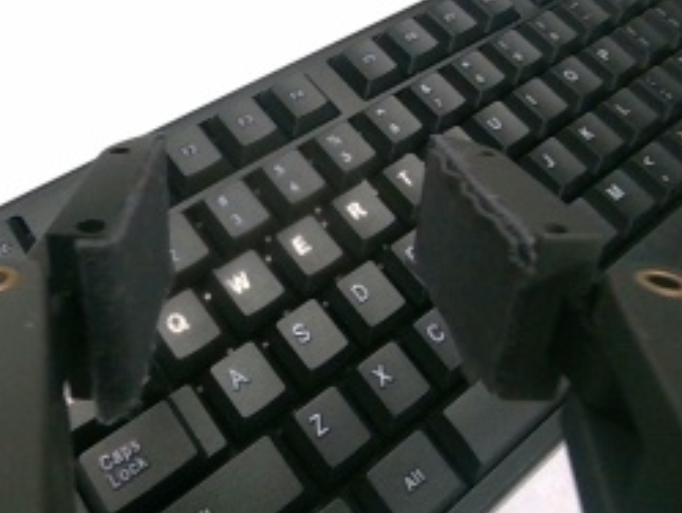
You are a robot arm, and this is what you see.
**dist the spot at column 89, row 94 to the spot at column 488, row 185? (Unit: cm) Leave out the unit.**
14.1

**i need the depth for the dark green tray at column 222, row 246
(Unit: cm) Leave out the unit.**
not in view

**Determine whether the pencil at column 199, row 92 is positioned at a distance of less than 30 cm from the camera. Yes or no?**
not in frame

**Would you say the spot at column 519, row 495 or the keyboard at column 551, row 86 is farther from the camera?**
keyboard at column 551, row 86

